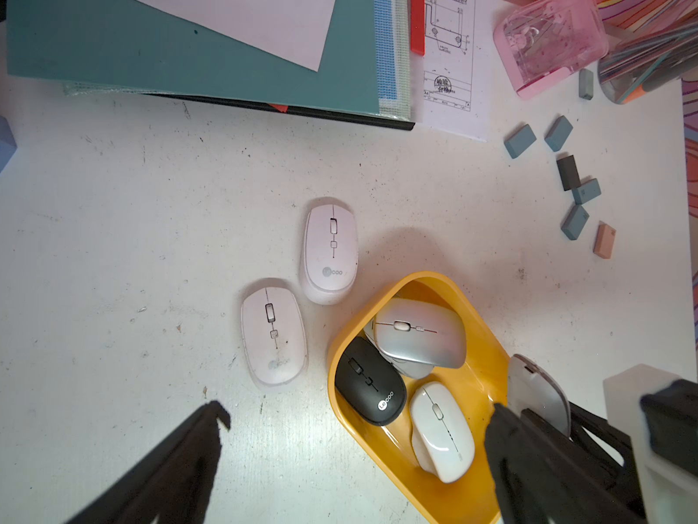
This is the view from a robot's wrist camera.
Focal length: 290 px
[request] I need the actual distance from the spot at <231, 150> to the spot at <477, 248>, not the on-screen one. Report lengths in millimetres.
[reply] ~313 mm.
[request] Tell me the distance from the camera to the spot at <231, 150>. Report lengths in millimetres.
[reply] ~299 mm.
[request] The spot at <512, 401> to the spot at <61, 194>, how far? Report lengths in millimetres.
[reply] ~454 mm.
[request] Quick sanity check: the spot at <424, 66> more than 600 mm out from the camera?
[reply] Nope.
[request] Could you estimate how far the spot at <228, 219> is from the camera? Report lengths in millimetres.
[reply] ~298 mm.
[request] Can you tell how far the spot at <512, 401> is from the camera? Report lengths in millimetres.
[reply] ~287 mm.
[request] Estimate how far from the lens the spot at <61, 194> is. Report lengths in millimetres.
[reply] ~259 mm.
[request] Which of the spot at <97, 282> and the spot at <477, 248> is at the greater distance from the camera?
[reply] The spot at <477, 248>.
